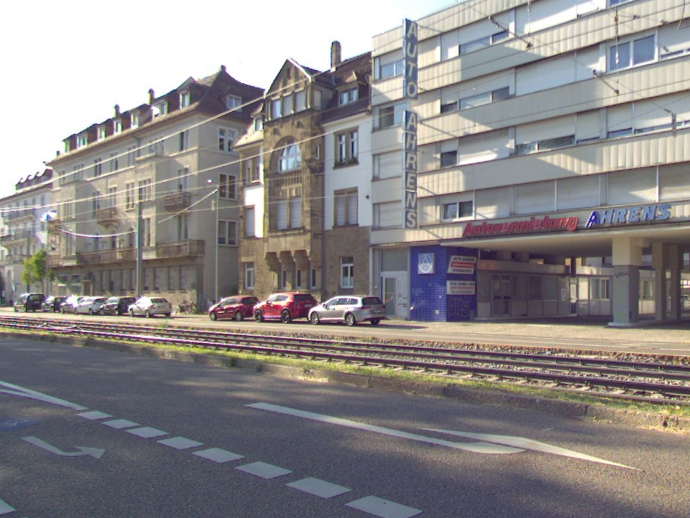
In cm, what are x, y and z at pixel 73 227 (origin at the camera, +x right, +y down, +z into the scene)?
(-2694, -303, 7134)

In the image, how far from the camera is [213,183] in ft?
181

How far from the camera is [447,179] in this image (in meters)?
34.0

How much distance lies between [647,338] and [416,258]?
1495cm

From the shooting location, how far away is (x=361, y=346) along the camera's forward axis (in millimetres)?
20141

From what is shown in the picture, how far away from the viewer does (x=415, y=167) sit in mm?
35140

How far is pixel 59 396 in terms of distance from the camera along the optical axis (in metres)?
9.70

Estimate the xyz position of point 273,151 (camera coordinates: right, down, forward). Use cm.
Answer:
(-454, -680, 4454)

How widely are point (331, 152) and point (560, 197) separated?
16673 mm

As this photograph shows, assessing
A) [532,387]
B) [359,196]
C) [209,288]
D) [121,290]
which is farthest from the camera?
[121,290]

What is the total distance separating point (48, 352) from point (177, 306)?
131 feet

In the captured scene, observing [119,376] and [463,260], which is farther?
[463,260]

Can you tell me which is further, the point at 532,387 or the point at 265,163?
the point at 265,163

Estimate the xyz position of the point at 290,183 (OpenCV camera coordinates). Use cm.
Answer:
(-332, -465, 4319)

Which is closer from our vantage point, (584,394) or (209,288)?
(584,394)

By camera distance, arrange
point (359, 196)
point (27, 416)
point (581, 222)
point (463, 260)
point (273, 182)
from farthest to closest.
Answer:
1. point (273, 182)
2. point (359, 196)
3. point (463, 260)
4. point (581, 222)
5. point (27, 416)

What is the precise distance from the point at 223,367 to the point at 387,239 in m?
25.5

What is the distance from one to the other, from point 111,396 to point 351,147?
1278 inches

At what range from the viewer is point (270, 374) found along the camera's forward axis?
11.3m

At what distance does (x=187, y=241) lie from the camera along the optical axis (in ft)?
180

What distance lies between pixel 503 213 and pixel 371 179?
966 centimetres

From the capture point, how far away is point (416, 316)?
117 feet

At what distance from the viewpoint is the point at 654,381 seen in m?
10.8
